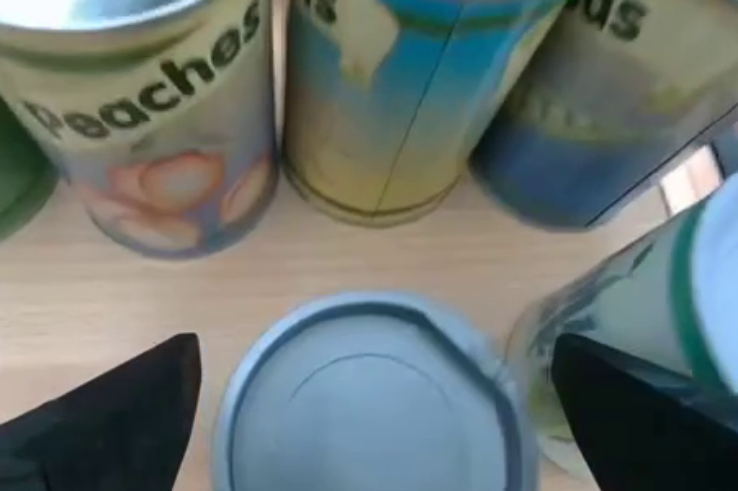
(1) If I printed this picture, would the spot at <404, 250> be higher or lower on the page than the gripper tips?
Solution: Higher.
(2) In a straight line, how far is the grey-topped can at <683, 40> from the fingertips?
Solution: 0.094 meters.
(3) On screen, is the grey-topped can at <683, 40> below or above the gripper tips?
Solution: Above.
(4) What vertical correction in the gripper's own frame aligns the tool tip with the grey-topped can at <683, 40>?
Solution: 0.061 meters up.
